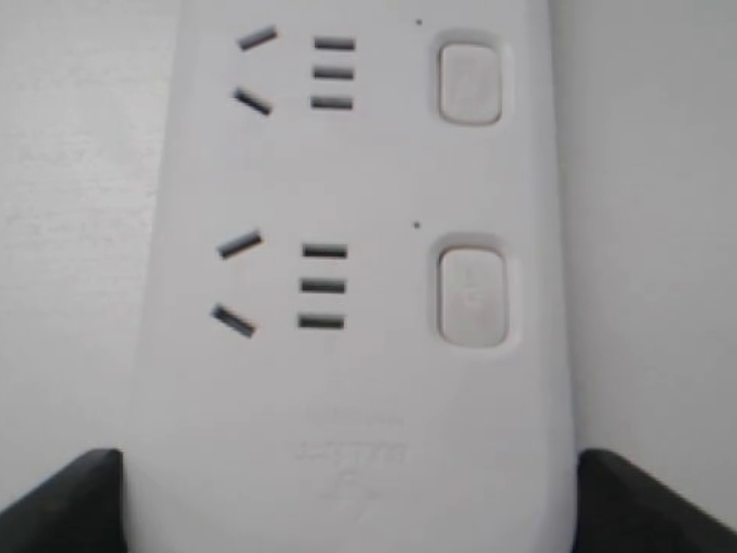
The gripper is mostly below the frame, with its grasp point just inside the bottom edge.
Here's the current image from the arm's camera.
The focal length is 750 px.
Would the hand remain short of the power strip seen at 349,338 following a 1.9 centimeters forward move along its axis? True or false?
false
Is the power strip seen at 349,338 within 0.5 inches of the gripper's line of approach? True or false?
false
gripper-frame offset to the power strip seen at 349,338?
left by 0.1 centimeters, up by 3.0 centimeters and forward by 0.9 centimeters
